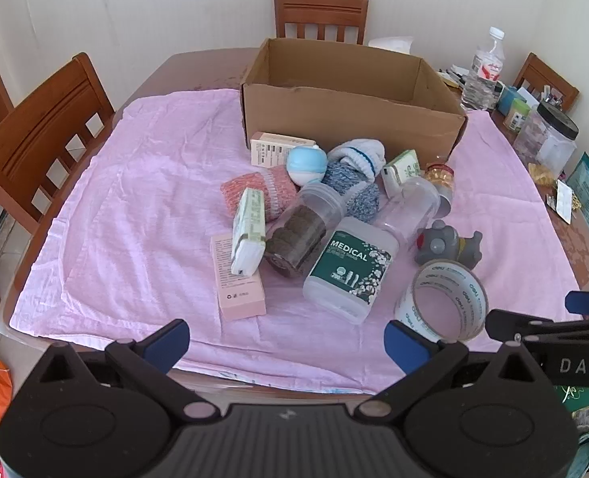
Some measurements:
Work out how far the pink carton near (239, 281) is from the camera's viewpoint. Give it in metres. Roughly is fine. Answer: 0.26
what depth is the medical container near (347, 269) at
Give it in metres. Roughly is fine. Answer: 0.25
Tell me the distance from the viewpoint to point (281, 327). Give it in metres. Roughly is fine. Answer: 0.26
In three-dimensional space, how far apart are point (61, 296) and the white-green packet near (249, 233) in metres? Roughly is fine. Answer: 0.24
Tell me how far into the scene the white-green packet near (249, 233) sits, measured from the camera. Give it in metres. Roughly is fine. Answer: 0.23
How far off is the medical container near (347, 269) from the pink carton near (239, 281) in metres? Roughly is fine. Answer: 0.09
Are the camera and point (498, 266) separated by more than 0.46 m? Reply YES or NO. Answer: NO
